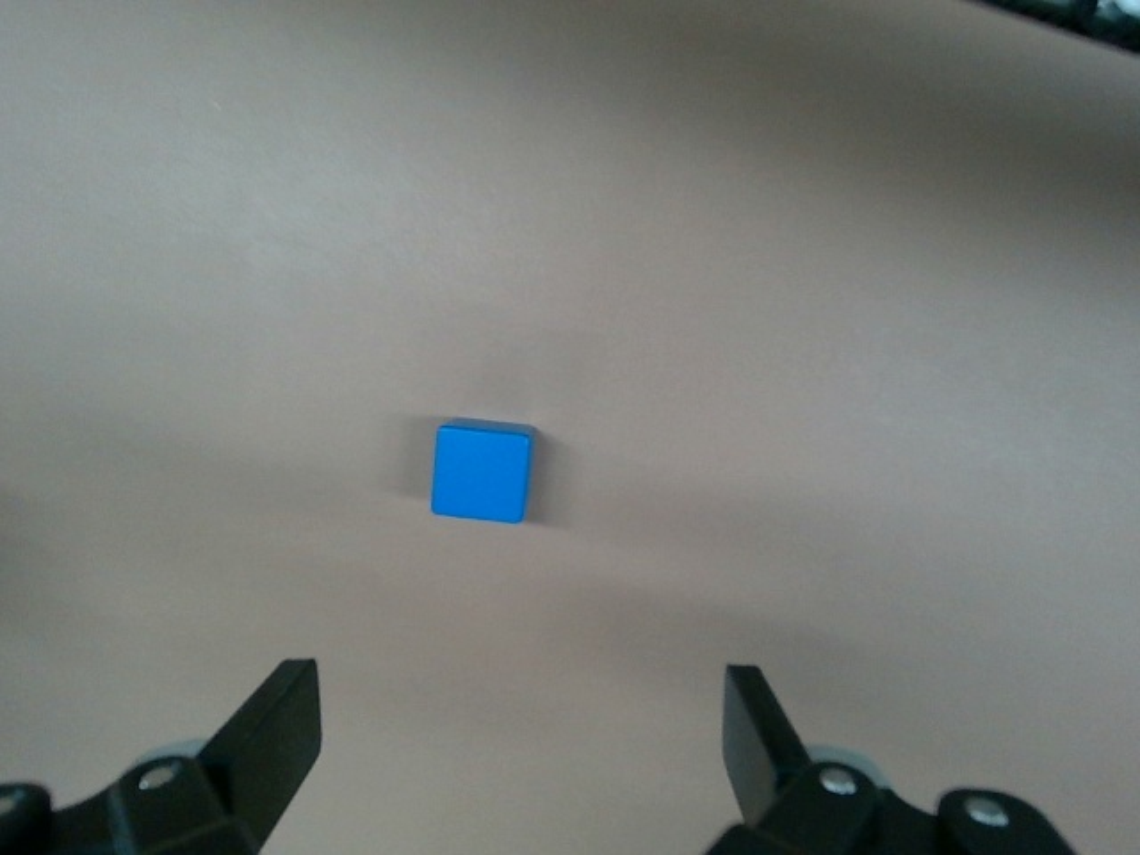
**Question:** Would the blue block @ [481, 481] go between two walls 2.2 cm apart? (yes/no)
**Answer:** no

